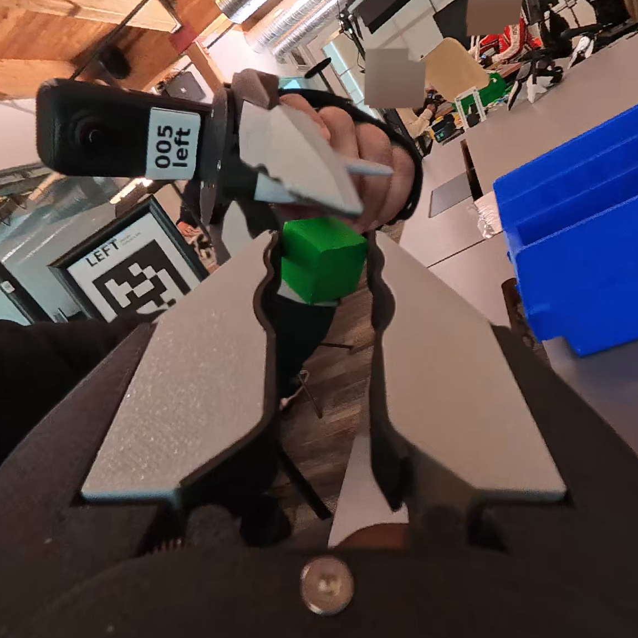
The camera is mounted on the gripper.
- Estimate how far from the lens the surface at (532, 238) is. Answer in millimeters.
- 465 millimeters
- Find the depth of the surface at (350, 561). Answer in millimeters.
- 55 millimeters
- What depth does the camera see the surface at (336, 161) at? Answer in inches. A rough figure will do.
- 6 inches
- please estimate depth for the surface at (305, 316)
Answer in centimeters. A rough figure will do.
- 40 centimeters
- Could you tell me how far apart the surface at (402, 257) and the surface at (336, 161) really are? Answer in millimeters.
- 50 millimeters
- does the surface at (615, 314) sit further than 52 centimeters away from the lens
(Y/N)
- N
